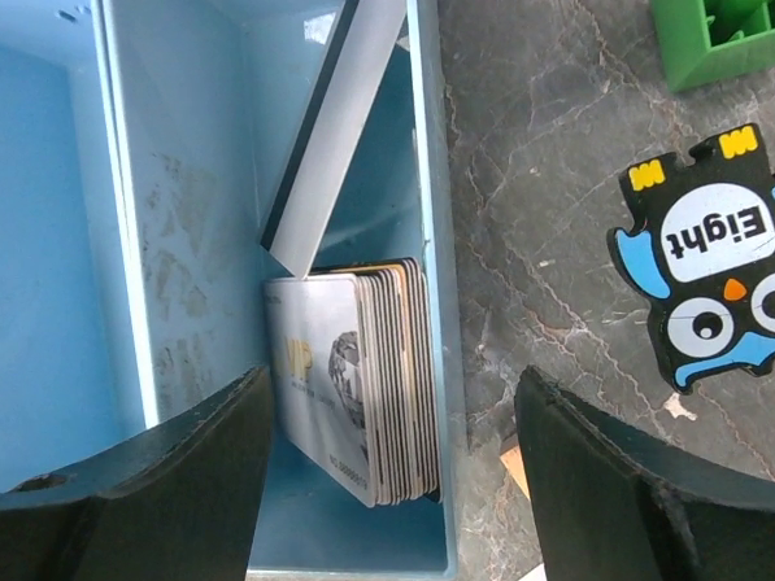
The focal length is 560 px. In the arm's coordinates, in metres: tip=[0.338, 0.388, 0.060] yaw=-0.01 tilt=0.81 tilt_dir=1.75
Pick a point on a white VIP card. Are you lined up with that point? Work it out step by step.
White VIP card: at (312, 305)
Going straight down, the gripper lands at: (393, 376)
Gap right in the picture: about -0.023 m
Gap up in the picture: about 0.019 m
Picture right, in the arm's axes = (cos(yaw), sin(yaw)) = (cos(-0.01), sin(-0.01)) = (1.000, -0.010)
Picture up, in the arm's axes = (-sin(yaw), cos(yaw)) = (0.010, 1.000)
Move = gap right * picture right + gap up * picture up = -0.023 * (1.000, -0.010) + 0.019 * (0.010, 1.000) = (-0.023, 0.019) m
Goal = tip + move = (0.338, 0.388) + (-0.023, 0.019) = (0.315, 0.407) m
Distance to move = sqrt((-0.023)^2 + 0.019^2) = 0.030 m
Lined up (within 0.02 m)? 0.030 >= 0.02, so no
